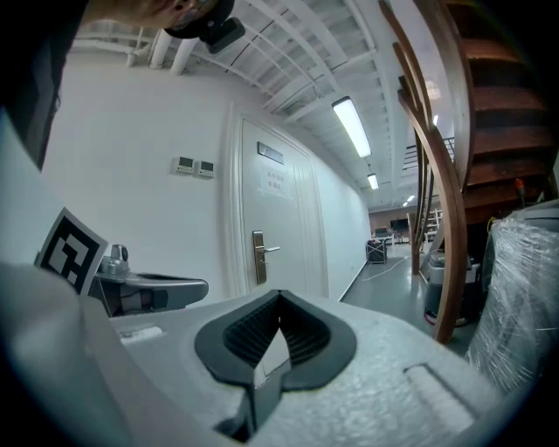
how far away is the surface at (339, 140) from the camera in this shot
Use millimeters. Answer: 1785 millimeters
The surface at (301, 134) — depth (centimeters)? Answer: 144.6 centimeters
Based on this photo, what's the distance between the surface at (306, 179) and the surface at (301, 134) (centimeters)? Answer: 66.3 centimeters
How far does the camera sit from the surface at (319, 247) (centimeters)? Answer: 133.2 centimeters
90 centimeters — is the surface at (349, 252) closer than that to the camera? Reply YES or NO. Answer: NO
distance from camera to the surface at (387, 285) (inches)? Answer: 74.4 inches
